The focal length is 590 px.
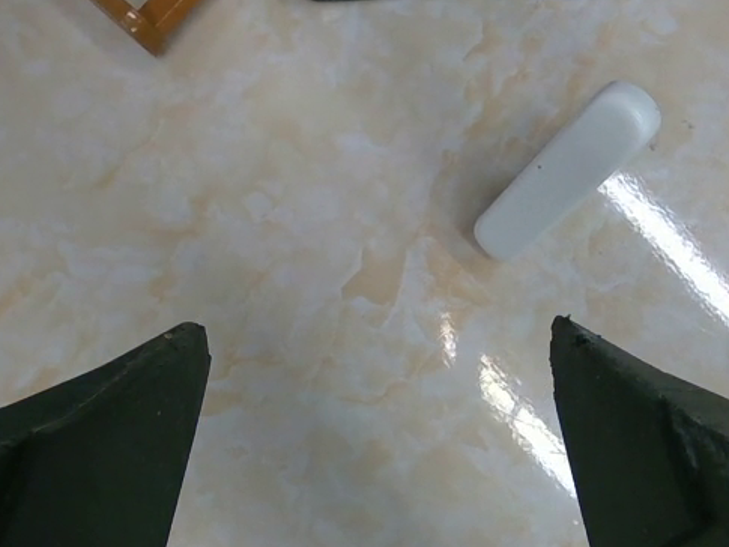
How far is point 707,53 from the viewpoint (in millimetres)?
322

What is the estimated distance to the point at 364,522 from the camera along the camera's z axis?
0.319 m

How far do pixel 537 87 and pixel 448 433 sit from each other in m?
0.199

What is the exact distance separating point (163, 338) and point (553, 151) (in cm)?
18.4

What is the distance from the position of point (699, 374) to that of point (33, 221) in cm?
38.7

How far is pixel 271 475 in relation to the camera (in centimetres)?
32.5

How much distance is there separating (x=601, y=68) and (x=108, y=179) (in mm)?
292

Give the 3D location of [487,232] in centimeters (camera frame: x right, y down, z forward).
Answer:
(6.1, -2.1, 29.1)

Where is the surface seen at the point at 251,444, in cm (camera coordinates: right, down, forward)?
(-6.2, 9.4, 32.7)

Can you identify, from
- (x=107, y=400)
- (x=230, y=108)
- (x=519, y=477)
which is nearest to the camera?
(x=107, y=400)

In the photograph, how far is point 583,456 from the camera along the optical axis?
122 mm

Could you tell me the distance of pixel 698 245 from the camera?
31.5 centimetres

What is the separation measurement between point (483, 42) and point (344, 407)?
0.726 feet

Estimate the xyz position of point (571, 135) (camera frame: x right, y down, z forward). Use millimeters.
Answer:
(86, -57, 239)

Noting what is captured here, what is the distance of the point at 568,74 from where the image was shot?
1.075 feet

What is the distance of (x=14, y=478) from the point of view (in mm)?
74

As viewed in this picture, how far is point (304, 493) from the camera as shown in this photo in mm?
323

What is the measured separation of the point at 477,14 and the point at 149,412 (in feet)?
0.992

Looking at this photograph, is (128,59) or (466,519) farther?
(128,59)

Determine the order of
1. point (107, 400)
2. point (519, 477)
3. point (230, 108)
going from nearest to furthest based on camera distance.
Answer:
point (107, 400) → point (519, 477) → point (230, 108)

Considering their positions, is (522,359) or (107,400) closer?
(107,400)

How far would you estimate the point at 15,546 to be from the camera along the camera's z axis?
7.4 centimetres

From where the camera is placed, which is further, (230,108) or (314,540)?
(230,108)
